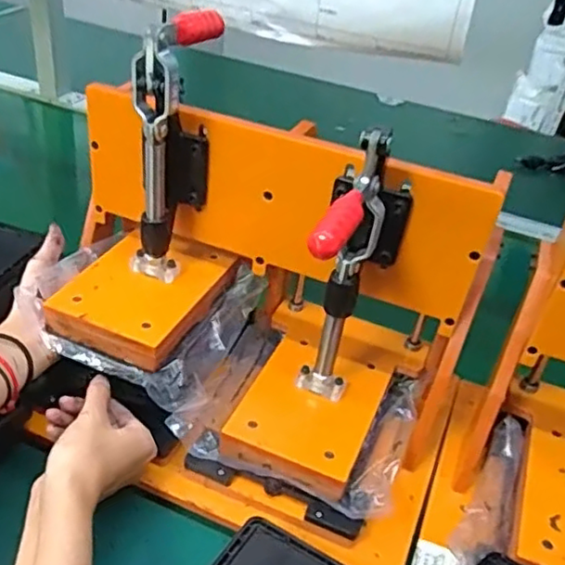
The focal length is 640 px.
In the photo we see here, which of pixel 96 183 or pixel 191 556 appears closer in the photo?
pixel 191 556

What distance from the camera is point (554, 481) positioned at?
1.617ft

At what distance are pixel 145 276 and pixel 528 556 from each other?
36.2 centimetres

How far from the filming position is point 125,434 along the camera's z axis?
18.05 inches

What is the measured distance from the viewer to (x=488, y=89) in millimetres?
2544

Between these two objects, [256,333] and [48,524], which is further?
[256,333]

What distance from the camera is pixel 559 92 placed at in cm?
242.7

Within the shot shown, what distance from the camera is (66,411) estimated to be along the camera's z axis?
0.461 metres

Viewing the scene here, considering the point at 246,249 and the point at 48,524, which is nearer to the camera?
the point at 48,524

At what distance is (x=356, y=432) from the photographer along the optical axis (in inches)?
19.96

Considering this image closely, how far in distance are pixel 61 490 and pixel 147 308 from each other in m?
0.180

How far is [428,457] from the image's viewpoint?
55.2cm

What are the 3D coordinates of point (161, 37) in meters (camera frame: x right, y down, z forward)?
(-0.081, -0.161, 0.440)

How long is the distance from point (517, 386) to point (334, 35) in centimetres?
33.1

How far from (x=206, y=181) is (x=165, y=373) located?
157 millimetres

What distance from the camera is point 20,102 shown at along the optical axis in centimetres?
213.0

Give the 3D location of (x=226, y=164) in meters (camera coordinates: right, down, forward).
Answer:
(-0.045, -0.091, 0.513)

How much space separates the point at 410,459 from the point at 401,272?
0.547 feet

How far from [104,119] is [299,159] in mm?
179

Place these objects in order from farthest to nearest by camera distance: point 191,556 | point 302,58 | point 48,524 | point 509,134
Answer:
point 302,58, point 509,134, point 191,556, point 48,524

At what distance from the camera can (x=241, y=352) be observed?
59.4 cm

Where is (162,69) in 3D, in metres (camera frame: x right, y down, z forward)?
(-0.082, -0.143, 0.449)

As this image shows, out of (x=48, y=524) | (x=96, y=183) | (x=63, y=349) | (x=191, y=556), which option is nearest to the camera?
(x=48, y=524)
